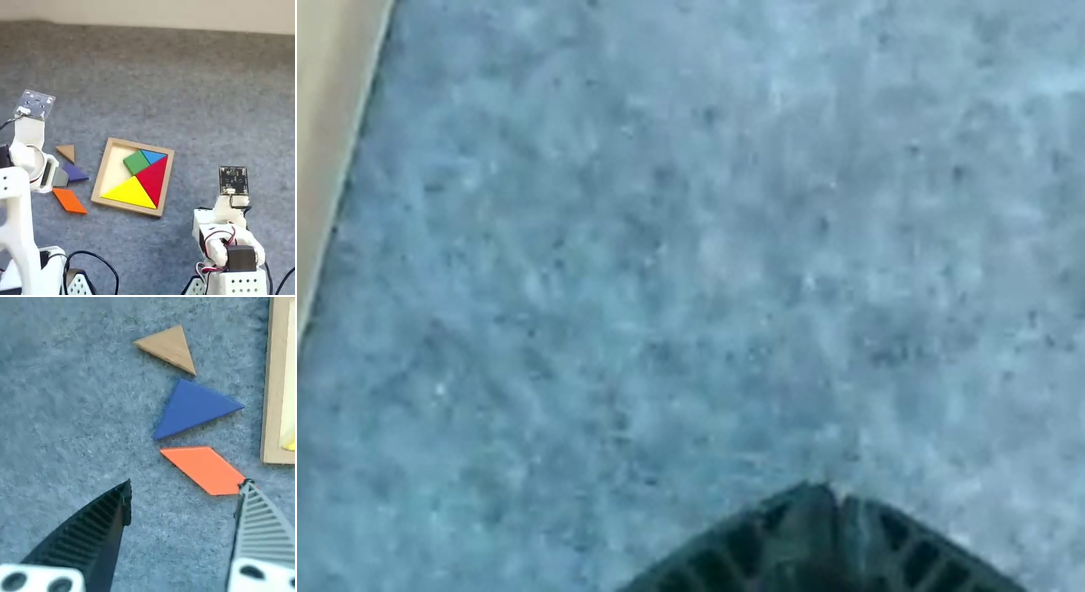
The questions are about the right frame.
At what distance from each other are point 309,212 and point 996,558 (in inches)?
3.13

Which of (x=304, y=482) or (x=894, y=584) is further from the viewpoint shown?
(x=304, y=482)

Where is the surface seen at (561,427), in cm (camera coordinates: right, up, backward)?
(-1.3, -1.4, -14.1)

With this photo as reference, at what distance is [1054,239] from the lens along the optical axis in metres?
0.132

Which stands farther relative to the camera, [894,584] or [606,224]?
[606,224]

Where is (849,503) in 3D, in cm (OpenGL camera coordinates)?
(1.5, -1.9, -12.2)

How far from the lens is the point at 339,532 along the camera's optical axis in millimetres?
145

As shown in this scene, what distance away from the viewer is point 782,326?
137 millimetres

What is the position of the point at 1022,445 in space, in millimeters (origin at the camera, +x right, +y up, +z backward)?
(34, -15, -130)

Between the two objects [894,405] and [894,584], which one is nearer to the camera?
[894,584]

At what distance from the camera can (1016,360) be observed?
0.131 metres

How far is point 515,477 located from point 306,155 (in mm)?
39

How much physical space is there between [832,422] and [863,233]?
0.020m

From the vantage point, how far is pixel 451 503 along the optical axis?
0.468ft

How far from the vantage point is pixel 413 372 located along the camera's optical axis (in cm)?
14.6

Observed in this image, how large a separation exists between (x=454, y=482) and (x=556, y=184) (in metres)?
0.033

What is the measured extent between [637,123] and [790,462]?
4.0cm

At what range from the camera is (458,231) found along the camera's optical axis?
14.7 cm

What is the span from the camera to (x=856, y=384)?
135mm

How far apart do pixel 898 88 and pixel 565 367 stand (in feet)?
0.151

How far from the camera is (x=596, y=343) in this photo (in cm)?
14.2
